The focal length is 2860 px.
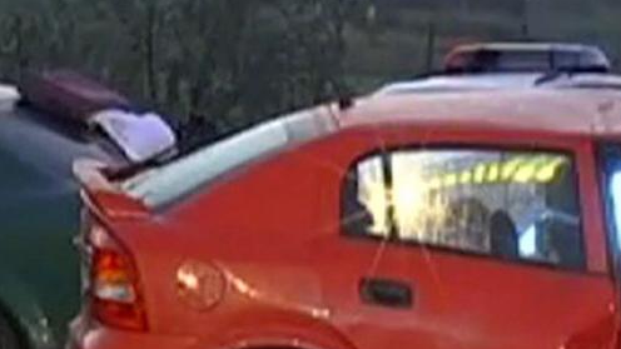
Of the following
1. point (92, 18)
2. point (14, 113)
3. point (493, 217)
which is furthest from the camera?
point (92, 18)

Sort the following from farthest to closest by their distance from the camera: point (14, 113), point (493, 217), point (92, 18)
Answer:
point (92, 18), point (14, 113), point (493, 217)

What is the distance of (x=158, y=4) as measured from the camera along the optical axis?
24.1 metres

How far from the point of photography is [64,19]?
2470 cm

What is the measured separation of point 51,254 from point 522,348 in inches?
94.0

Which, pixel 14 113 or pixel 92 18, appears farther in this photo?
pixel 92 18

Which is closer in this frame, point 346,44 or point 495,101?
point 495,101

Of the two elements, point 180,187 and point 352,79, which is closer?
point 180,187

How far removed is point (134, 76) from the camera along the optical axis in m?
23.7

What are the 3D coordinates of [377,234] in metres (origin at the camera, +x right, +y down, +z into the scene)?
(0.21, 0.19, 9.00)

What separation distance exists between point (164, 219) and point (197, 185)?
0.20 meters

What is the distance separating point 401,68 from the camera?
37.8 m

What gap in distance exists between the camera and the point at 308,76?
80.2 feet

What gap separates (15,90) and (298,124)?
8.20 ft

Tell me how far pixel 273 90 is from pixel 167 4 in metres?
1.16

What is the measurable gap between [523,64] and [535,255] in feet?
37.5

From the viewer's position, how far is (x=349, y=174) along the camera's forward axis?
29.8 feet

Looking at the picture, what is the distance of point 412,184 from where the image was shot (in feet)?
29.7

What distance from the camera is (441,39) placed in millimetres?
45752

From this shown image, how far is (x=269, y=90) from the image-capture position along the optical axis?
79.5 ft

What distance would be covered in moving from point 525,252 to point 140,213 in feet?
4.12

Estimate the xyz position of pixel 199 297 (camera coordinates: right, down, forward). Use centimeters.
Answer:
(-35, 38, 898)

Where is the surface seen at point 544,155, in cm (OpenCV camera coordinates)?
(73, -6, 894)
